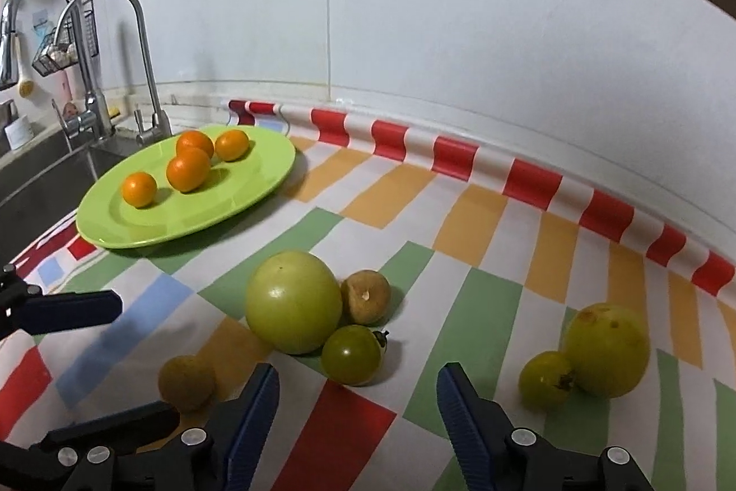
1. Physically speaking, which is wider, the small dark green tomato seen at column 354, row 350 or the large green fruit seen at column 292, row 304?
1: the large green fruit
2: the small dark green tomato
1
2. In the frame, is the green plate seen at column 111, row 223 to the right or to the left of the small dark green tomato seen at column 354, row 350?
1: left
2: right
1
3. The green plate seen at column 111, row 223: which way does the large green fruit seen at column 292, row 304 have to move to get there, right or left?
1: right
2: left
2
